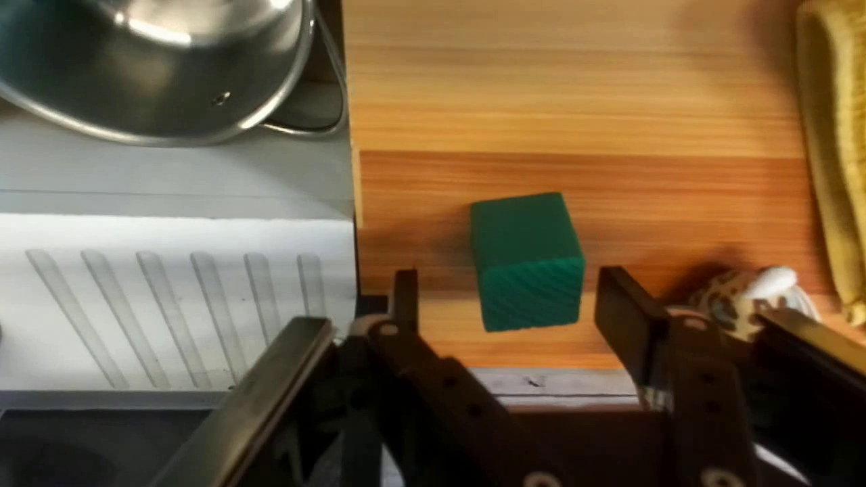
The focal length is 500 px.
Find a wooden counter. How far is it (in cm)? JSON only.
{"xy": [575, 81], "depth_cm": 12.9}
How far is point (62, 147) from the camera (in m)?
0.179
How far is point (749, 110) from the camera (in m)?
0.135
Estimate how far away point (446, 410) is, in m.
0.084
